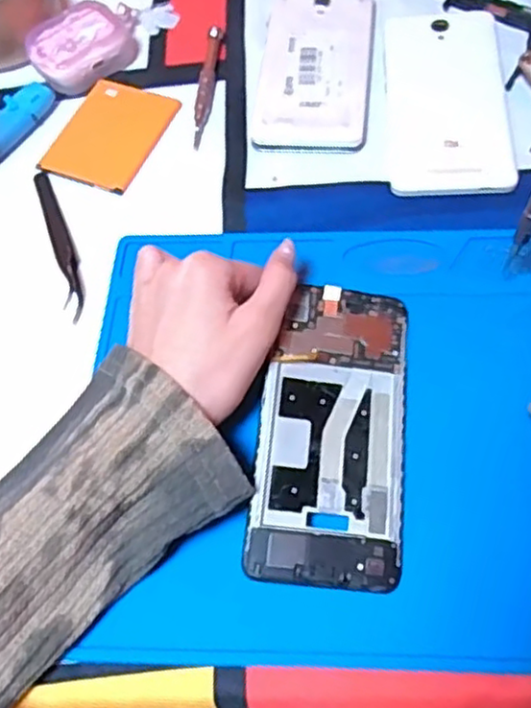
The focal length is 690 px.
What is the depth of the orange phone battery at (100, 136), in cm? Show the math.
Edges: (38, 167), (180, 103)
Actual size across the line of sight: about 10.2 cm
Size in the image = sqrt((180 - 38)^2 + (167 - 103)^2) = 156 px
Distance = focal length * actual size / size in the image = 690 * 10.2 / 156 = 45.1 cm
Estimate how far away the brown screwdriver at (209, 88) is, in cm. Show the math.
Edges: (216, 25), (195, 150)
Actual size across the line of sight: about 8.5 cm
Size in the image = sqrt((216 - 195)^2 + (150 - 25)^2) = 127 px
Distance = focal length * actual size / size in the image = 690 * 8.5 / 127 = 46.2 cm
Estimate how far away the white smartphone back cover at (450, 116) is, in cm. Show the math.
Edges: (450, 14), (450, 194)
Actual size across the line of sight: about 11.5 cm
Size in the image = 194 - 14 = 180 px
Distance = focal length * actual size / size in the image = 690 * 11.5 / 180 = 44.1 cm
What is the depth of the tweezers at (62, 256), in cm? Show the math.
Edges: (42, 170), (79, 318)
Actual size across the line of sight: about 9.0 cm
Size in the image = sqrt((79 - 42)^2 + (318 - 170)^2) = 153 px
Distance = focal length * actual size / size in the image = 690 * 9.0 / 153 = 40.6 cm
